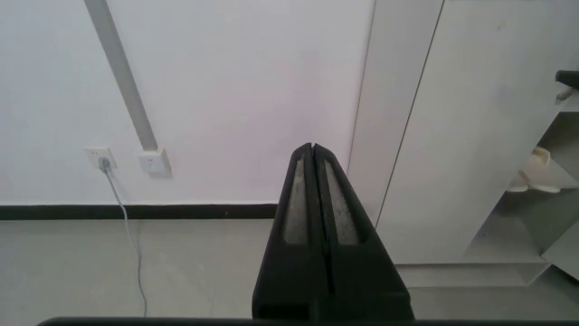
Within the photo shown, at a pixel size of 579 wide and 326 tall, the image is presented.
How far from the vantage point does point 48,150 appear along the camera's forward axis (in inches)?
26.47

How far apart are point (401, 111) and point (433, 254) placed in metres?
0.37

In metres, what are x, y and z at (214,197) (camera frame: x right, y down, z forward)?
(-0.190, 0.082, 0.781)

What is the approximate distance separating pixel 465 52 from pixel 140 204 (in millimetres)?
786

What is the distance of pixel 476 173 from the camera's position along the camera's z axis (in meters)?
0.45

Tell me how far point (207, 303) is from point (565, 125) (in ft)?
2.79

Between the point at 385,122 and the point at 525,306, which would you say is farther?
the point at 525,306

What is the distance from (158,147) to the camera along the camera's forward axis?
2.199ft

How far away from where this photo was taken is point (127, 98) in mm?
576

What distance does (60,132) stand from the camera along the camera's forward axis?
25.26 inches

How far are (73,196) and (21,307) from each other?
27.0 centimetres

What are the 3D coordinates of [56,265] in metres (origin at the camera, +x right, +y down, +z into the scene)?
(-0.581, 0.249, 0.736)

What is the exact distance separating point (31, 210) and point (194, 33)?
69.0 centimetres

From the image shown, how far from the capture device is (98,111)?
24.08 inches

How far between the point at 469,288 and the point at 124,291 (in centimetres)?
83.9

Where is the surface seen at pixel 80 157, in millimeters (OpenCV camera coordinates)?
(-485, -23, 685)

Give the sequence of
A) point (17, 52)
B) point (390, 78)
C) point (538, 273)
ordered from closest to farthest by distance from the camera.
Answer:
point (390, 78) < point (17, 52) < point (538, 273)

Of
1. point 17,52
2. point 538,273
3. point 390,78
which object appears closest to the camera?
point 390,78

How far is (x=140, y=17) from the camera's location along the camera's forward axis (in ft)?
1.64

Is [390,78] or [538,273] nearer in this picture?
[390,78]

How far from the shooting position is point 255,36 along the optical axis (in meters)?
0.53

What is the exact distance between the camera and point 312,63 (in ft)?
1.84
